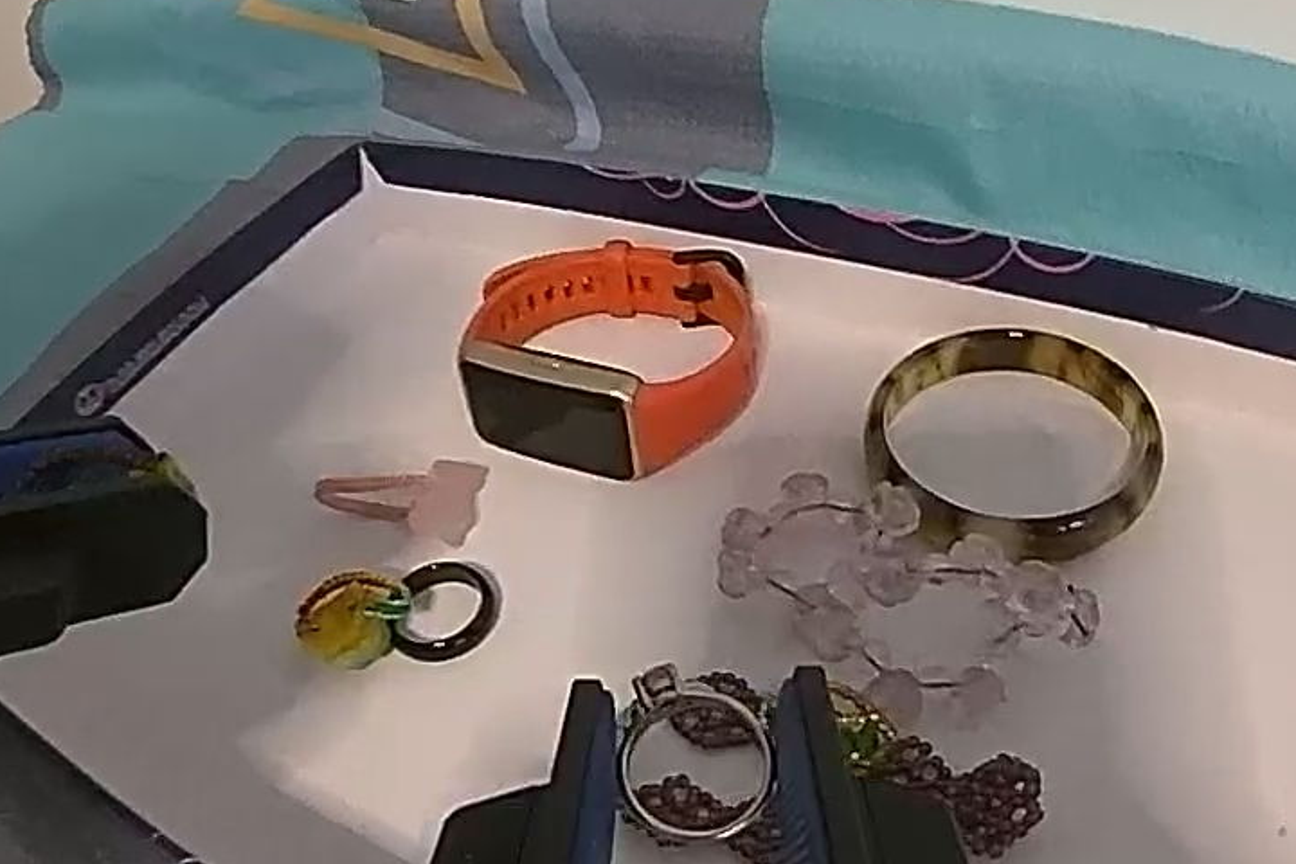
Input: Which half of the picture would contain the pink clip, left or right, after a flip that keeps the top and bottom edges where they are?
Output: right
Input: Right or left: which direction should I push the pink clip to widen its gap from the photo's centre line?
Output: left
